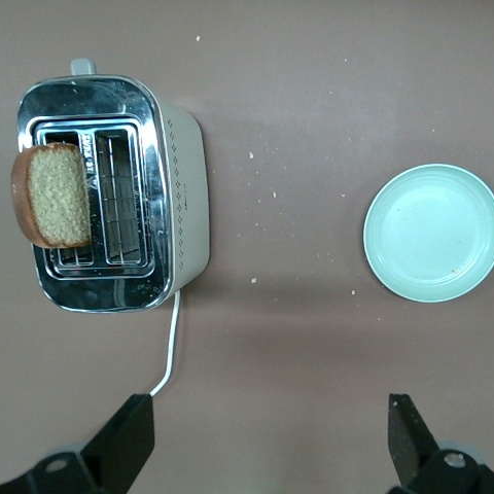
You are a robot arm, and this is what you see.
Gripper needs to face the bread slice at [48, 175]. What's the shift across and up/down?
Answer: 9.1 inches to the left and 4.6 inches up, roughly.
